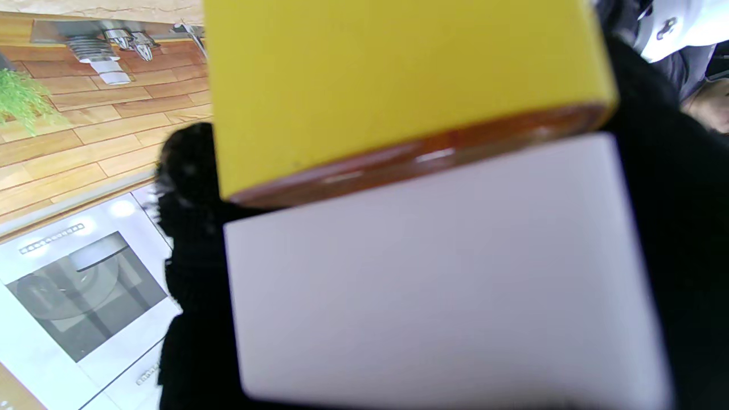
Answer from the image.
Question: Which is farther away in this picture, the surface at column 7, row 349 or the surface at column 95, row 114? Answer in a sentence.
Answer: Of the surface at column 7, row 349 and the surface at column 95, row 114, the more distant from the viewpoint is the surface at column 95, row 114.

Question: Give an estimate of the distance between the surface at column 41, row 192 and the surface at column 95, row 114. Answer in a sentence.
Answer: A straight line from the surface at column 41, row 192 to the surface at column 95, row 114 would be 0.147 m long.

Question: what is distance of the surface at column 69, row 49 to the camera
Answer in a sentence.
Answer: Measured from the camera, the surface at column 69, row 49 is 0.486 m away.

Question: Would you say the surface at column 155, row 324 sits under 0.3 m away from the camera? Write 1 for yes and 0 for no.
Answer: 0

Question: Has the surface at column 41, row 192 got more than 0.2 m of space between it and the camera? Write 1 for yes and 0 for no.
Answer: 1

